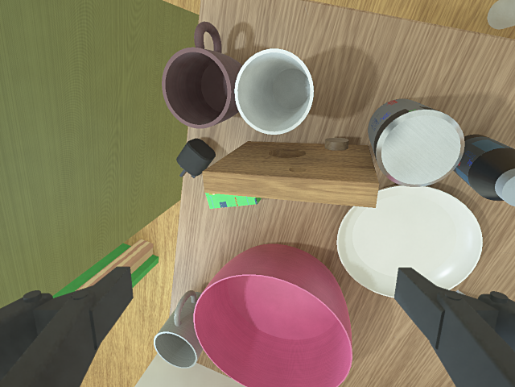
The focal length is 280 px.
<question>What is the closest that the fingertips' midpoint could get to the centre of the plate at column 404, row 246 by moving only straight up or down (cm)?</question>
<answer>17.5</answer>
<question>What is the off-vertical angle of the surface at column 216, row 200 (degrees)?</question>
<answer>90</answer>
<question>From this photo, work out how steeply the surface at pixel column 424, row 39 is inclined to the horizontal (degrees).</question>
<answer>0</answer>
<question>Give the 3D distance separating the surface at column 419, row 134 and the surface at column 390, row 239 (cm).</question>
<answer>20.6</answer>
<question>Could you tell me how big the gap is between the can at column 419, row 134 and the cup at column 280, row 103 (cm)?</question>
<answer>6.5</answer>
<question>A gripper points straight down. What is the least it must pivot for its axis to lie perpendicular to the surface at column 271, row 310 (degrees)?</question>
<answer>0</answer>
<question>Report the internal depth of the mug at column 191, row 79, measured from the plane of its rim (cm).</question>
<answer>7.9</answer>
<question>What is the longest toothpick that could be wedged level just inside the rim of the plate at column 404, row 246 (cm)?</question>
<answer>16.7</answer>
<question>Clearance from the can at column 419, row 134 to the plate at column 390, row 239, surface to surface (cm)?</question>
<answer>3.4</answer>
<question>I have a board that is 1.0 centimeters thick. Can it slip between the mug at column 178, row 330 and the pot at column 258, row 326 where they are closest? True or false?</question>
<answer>true</answer>
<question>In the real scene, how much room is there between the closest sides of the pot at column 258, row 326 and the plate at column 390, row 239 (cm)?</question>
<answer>2.3</answer>
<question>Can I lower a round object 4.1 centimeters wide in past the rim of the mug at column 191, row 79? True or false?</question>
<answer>true</answer>
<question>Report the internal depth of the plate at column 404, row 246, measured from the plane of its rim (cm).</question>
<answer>2.1</answer>
